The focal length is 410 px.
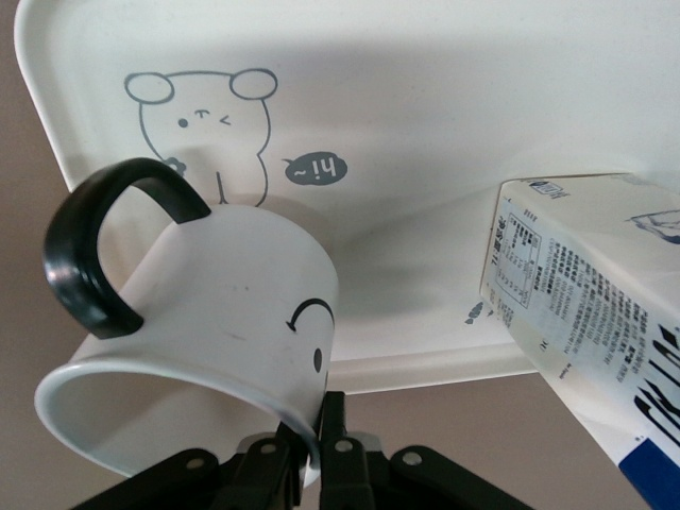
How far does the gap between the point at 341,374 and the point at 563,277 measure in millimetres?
143

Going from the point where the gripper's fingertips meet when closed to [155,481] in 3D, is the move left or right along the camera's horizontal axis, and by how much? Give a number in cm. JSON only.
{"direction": "left", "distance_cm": 3.6}

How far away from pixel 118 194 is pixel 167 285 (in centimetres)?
3.1

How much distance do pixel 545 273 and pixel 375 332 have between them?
4.09 inches

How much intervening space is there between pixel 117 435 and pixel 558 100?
23.3cm

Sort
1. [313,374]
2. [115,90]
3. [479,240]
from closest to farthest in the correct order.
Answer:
1. [313,374]
2. [115,90]
3. [479,240]

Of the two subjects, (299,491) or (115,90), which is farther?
(115,90)

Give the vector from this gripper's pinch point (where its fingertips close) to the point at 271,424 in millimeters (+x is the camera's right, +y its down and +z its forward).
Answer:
(-22, 12, 19)

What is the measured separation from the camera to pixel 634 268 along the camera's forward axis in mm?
132

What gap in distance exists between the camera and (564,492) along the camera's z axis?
382 mm

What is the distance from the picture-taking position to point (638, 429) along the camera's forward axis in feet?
0.470

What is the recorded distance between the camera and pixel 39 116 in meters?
0.164

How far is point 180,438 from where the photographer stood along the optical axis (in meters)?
0.174

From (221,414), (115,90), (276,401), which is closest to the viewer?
(276,401)

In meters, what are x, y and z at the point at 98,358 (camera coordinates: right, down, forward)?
(-0.065, 0.026, 0.108)

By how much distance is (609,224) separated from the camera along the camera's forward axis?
15.4cm

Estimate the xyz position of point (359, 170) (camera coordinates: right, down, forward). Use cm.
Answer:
(0.8, -4.1, 19.2)

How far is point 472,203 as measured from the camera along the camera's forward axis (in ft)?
0.683

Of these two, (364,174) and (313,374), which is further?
(364,174)

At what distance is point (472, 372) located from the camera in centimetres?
26.4

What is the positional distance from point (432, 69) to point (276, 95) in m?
0.066

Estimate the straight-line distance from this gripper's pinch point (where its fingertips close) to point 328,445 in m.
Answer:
0.047

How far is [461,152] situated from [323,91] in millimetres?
70

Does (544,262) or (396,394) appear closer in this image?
(544,262)

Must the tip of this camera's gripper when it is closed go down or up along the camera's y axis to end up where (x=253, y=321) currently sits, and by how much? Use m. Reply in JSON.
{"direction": "up", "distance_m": 0.043}

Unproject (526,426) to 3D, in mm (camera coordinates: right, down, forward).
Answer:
(143, 130, 319)

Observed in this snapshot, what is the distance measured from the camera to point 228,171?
0.184 metres
